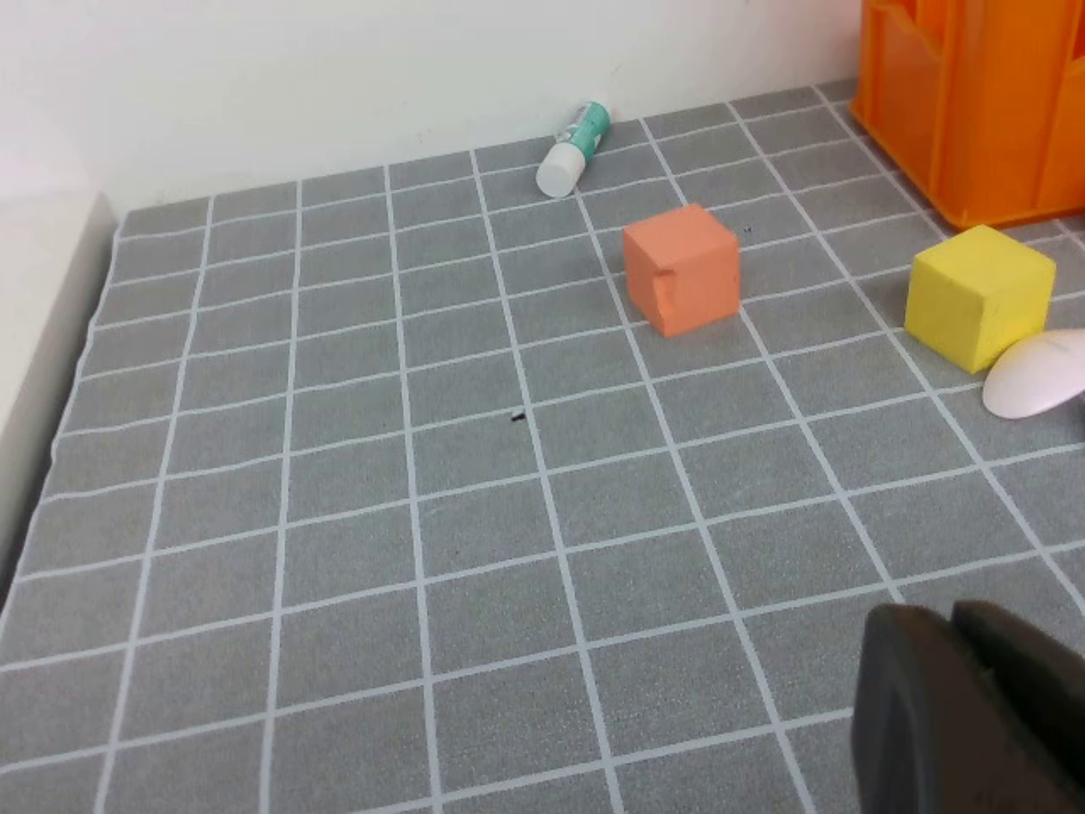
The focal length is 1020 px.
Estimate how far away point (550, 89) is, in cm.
57.2
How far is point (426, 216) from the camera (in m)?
0.53
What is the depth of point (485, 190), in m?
0.55
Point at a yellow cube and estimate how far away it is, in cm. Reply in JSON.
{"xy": [980, 287], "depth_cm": 36.4}
